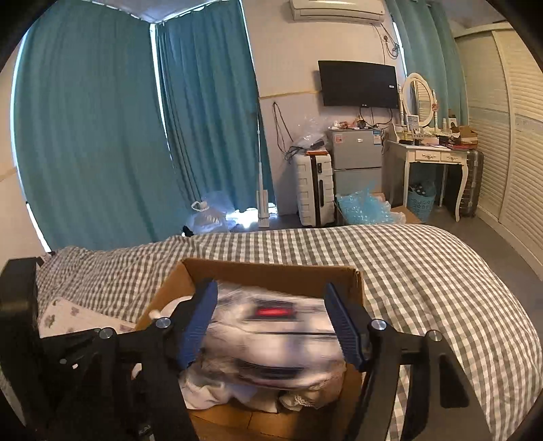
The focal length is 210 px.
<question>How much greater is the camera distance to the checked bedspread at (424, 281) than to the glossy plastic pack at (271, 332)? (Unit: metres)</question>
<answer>0.13 m</answer>
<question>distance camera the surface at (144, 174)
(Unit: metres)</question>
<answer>1.44 m</answer>
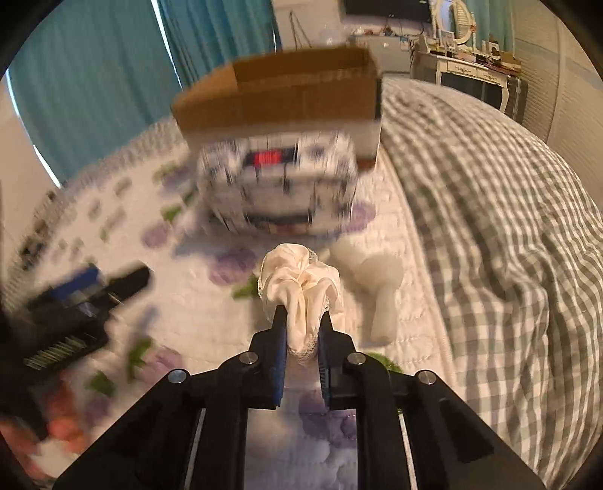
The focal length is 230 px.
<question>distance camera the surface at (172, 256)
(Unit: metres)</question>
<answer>0.22 m</answer>
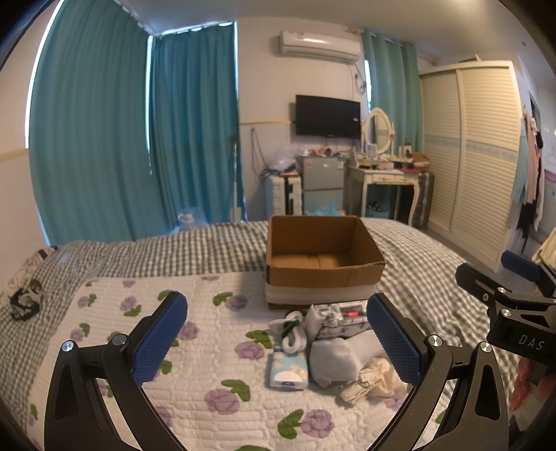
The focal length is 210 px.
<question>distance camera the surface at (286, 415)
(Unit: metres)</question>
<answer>0.21 m</answer>
